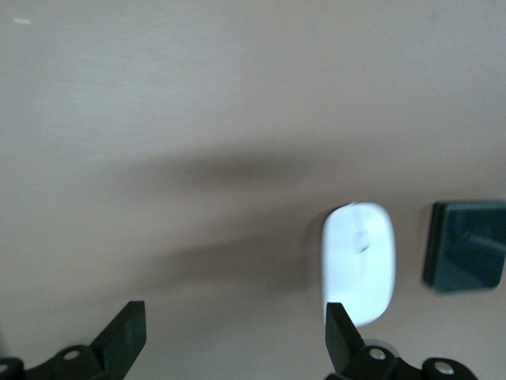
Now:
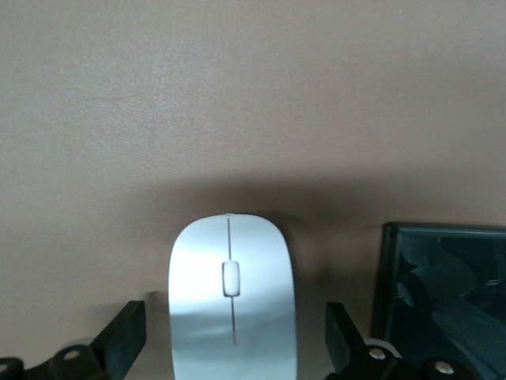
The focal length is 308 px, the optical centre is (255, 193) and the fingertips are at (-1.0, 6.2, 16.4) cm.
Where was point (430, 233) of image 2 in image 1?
[469, 209]
